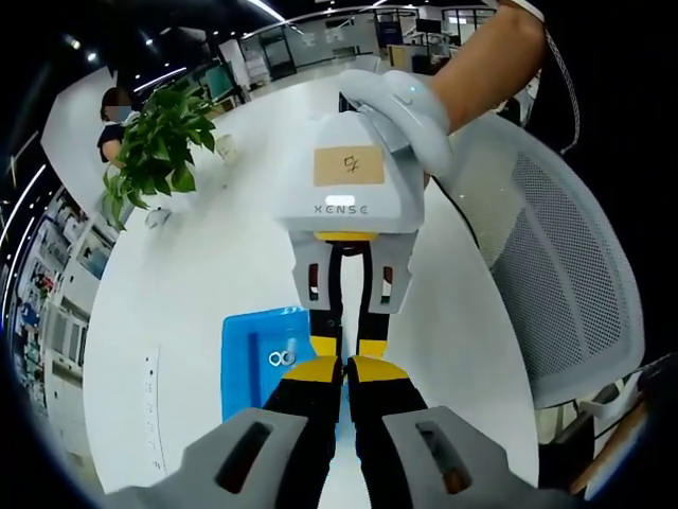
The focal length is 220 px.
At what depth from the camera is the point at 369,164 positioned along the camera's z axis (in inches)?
3.01

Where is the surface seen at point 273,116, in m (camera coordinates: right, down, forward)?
(-0.309, -0.612, 0.814)

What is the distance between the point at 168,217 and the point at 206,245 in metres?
0.291

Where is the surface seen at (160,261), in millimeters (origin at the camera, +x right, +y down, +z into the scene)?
(-459, 15, 422)

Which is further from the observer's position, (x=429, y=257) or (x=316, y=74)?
(x=316, y=74)

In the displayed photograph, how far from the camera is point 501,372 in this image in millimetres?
189

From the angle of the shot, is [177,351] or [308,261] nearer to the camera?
[308,261]

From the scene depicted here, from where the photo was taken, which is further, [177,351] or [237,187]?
[237,187]

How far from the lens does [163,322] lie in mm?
318

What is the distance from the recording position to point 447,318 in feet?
0.806

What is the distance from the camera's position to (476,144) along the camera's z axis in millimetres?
297

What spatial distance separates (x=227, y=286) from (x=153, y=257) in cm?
34.0

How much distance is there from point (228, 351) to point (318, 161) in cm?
24.5

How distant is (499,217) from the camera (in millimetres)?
324

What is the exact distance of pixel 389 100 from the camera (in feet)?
0.225

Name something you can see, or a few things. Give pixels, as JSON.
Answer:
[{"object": "mesh chair", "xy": [563, 277]}]

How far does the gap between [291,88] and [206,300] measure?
1462 mm

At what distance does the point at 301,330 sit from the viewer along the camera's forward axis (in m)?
0.271
